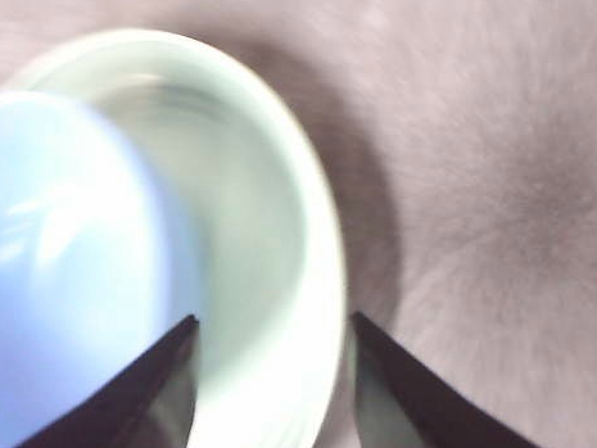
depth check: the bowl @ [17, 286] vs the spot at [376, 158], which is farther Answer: The bowl @ [17, 286].
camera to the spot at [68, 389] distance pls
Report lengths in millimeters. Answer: 225 mm.
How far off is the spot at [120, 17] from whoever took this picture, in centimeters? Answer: 25 cm.
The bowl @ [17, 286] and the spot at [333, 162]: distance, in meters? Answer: 0.14 m.
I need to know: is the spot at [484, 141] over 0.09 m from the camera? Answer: Yes.
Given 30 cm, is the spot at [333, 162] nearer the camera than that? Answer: Yes.
